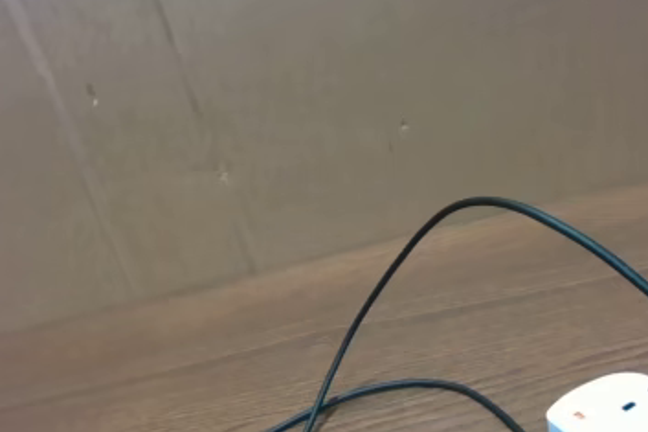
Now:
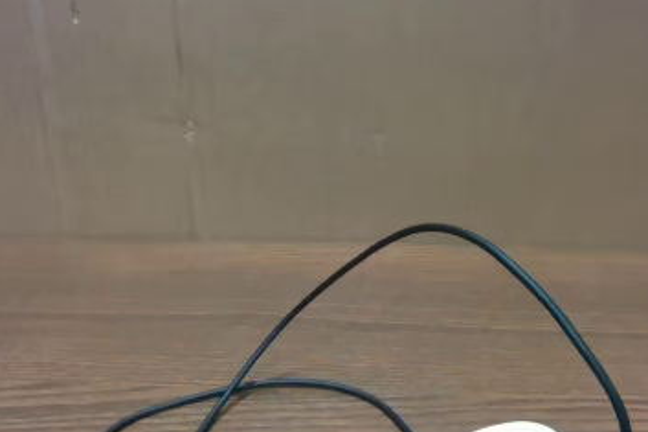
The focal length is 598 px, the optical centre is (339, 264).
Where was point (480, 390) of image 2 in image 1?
[564, 352]
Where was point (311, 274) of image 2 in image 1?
[371, 278]
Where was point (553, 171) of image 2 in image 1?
[589, 111]
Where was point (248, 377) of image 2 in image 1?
[331, 393]
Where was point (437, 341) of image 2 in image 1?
[510, 312]
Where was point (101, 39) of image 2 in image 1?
[122, 111]
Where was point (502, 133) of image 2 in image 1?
[525, 88]
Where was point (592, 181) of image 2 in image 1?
[633, 109]
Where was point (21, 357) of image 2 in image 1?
[121, 424]
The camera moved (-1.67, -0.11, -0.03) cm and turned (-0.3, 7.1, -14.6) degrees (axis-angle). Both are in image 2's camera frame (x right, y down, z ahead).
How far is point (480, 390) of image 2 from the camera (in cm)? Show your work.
Same point in image 1: (564, 352)
Lens distortion: small
With the camera's turn undone = (564, 352) rotated by (0.3, -7.1, 14.6) degrees = (456, 389)
Parallax in x = 456 - 480 = -24 px
Pixels from centre = 456 - 339 = 117 px
Depth = (focal length · move right - pixels from centre · move ahead) / parallax = (598 · (-1.67) - 117 · (-0.03)) / (-24) = (-998.66 - (-3.51)) / (-24) = -995.15 / (-24) = 41.5 cm
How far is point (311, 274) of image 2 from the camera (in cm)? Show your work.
Same point in image 1: (371, 278)
Lens distortion: small
With the camera's turn undone = (371, 278) rotated by (0.3, -7.1, 14.6) degrees = (293, 273)
Parallax in x = 293 - 311 = -18 px
Pixels from centre = 293 - 339 = -46 px
Depth = (focal length · move right - pixels from centre · move ahead) / parallax = (598 · (-1.67) - (-46) · (-0.03)) / (-18) = (-998.66 - 1.38) / (-18) = -1000.04 / (-18) = 55.6 cm
